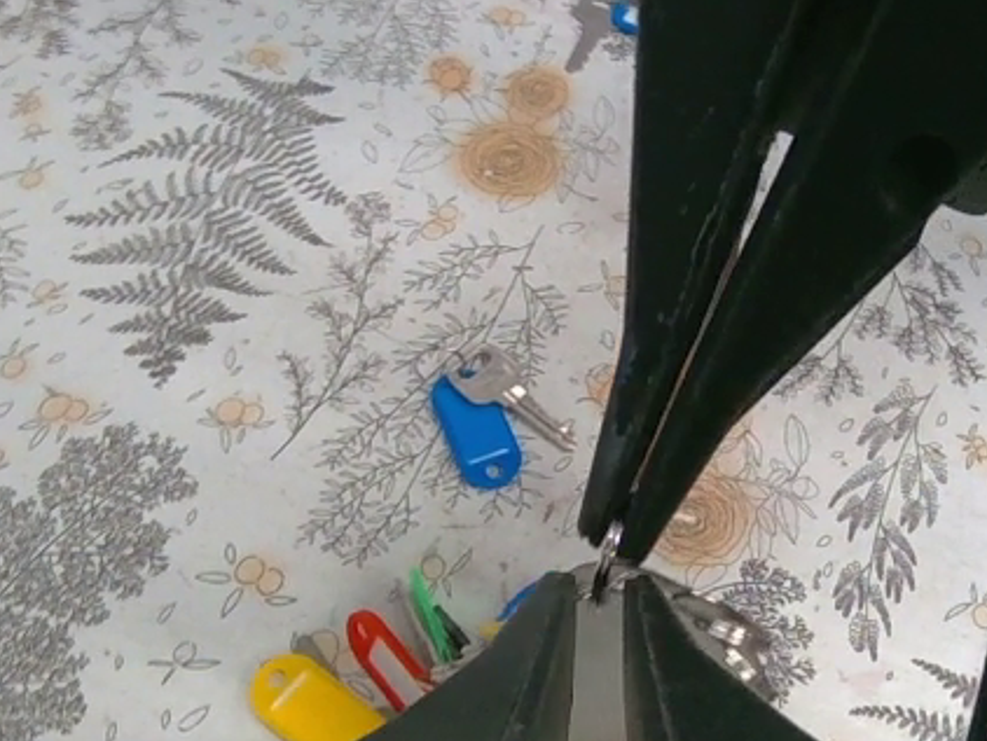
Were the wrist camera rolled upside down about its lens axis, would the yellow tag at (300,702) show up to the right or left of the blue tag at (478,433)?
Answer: right
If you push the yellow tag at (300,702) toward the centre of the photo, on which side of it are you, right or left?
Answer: left
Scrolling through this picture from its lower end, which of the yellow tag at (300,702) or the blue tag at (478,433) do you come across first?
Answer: the yellow tag
